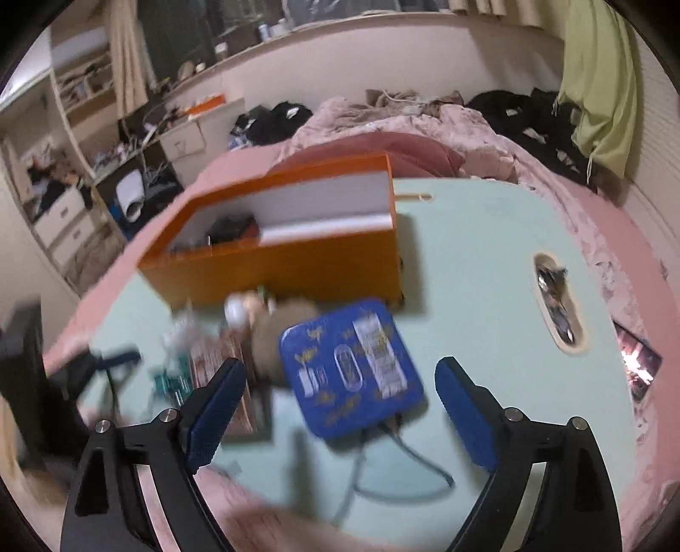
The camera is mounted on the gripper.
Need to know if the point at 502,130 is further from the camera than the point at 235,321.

yes

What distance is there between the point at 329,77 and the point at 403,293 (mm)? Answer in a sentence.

The actual distance between the point at 329,77 and the point at 403,293 is close to 1394 millimetres.

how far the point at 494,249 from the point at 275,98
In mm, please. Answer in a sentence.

The direct distance between the point at 494,249 and the point at 275,98 works out to 1550 millimetres.

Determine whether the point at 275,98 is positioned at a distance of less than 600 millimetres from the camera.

no

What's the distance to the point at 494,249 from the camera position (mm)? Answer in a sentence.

In camera coordinates, the point at 494,249 has a depth of 213 millimetres.

